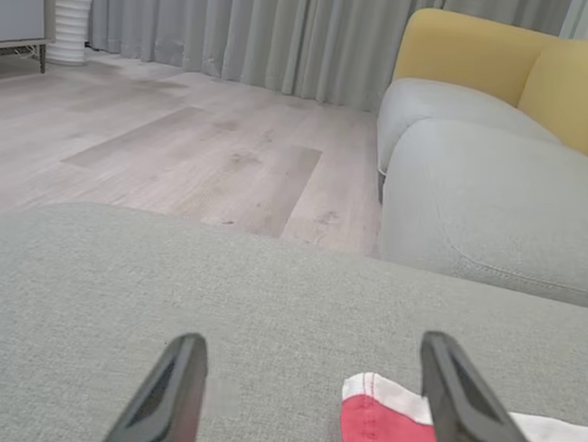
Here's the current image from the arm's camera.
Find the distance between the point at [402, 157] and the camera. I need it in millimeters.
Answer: 1463
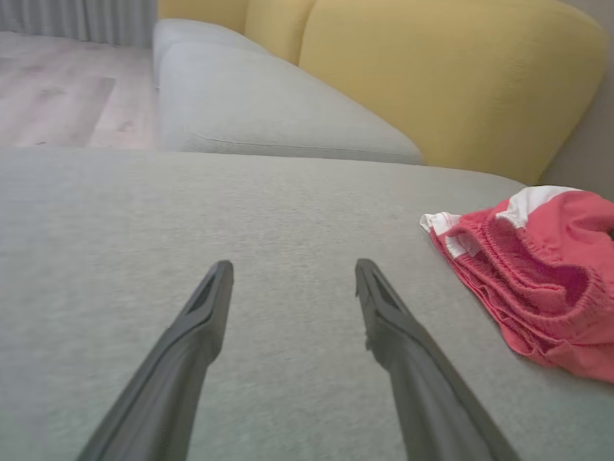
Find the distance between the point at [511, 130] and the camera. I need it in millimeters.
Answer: 677
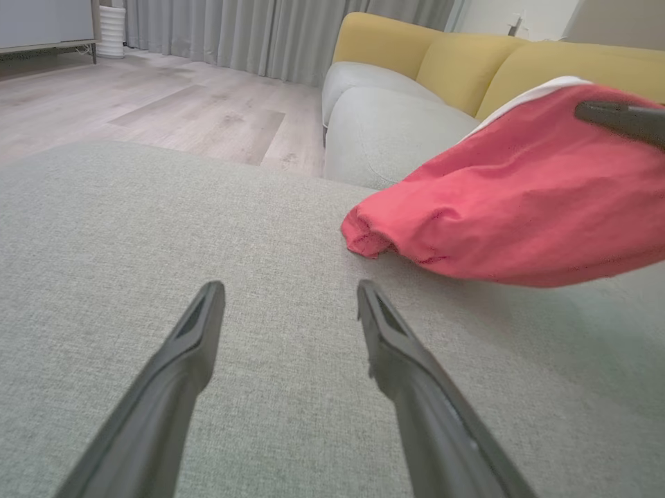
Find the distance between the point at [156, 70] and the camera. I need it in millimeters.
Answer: 2548
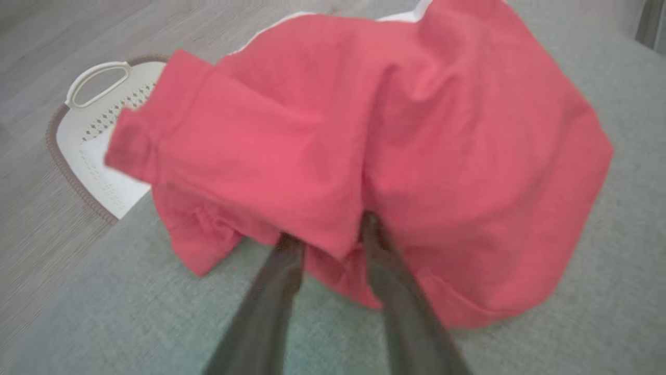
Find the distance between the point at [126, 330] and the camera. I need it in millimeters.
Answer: 110
